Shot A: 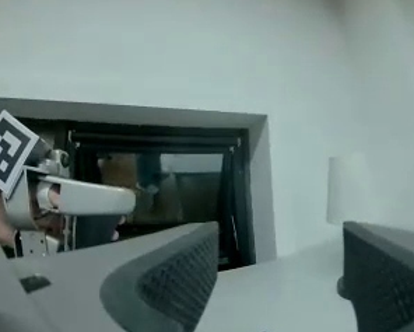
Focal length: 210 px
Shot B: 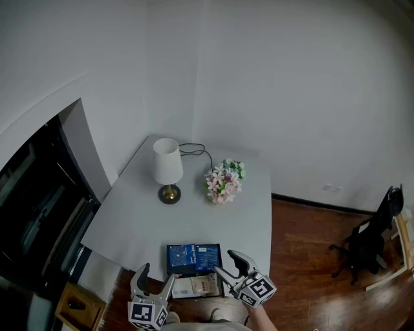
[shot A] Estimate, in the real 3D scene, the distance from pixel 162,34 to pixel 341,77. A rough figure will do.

969 millimetres

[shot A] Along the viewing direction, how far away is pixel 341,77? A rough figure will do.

935 millimetres

